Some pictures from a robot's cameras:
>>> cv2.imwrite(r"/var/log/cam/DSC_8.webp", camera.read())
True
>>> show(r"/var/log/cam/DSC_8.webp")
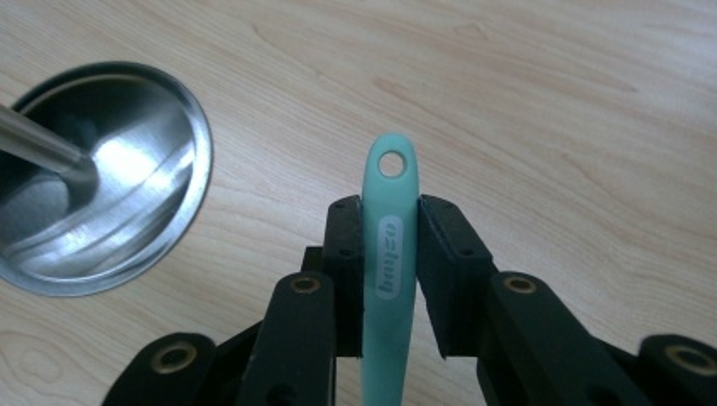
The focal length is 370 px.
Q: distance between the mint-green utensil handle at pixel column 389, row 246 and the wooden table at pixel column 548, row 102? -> Around 16.8 centimetres, point to point.
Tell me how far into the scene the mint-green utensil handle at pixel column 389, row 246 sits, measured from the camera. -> Around 10.1 centimetres.
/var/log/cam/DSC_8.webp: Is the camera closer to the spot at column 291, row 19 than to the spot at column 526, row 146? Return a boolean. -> false
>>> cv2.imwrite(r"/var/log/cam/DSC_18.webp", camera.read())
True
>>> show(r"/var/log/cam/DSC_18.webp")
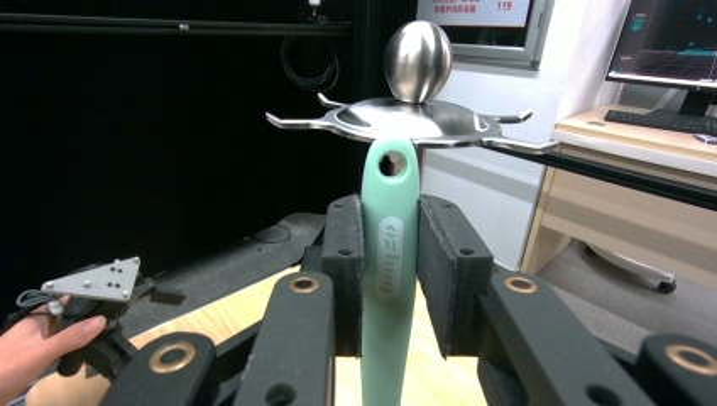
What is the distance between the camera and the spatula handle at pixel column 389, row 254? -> Close to 10.6 centimetres.
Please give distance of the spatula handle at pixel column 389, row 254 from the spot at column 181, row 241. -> I get 170.0 centimetres.
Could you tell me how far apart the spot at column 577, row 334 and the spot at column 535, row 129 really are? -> I get 152.4 centimetres.
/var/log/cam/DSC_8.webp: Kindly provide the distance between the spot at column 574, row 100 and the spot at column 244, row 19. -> Approximately 21.3 centimetres.
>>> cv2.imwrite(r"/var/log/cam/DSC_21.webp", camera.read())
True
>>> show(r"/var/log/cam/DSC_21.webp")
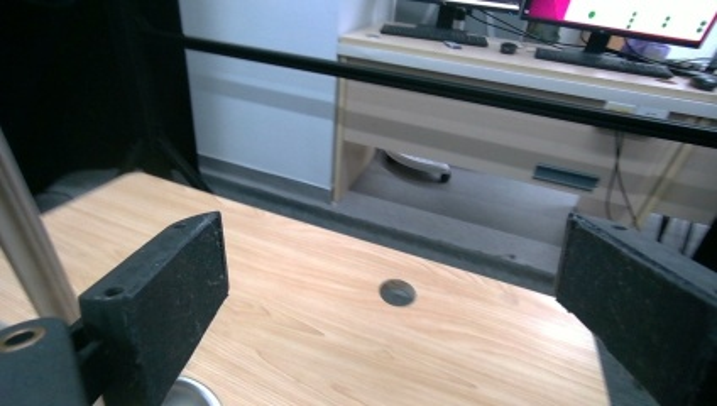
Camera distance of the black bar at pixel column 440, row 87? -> 101.6 centimetres or so.
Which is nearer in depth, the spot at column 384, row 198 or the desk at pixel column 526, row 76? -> The desk at pixel column 526, row 76 is nearer the lens.
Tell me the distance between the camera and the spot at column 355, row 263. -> 53.8 centimetres, roughly.
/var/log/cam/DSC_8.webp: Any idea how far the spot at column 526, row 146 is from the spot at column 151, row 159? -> Roughly 21.9 centimetres.
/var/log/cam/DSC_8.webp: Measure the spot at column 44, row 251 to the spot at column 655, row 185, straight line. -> Just about 34.0 centimetres.
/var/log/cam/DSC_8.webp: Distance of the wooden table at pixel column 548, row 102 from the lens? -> The camera is 21.4 centimetres from the wooden table at pixel column 548, row 102.
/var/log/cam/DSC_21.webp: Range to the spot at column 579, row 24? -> Close to 138.3 centimetres.
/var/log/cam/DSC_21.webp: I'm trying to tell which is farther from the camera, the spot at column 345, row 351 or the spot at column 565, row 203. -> I think the spot at column 565, row 203.
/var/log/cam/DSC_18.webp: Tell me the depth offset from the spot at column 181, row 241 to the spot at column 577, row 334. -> Something like -155.2 centimetres.
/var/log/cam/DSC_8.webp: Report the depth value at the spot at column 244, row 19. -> Roughly 24.3 centimetres from the viewpoint.
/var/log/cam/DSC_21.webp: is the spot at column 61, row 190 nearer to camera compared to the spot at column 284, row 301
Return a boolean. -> false
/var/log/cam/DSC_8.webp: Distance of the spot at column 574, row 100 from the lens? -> Around 21.3 centimetres.
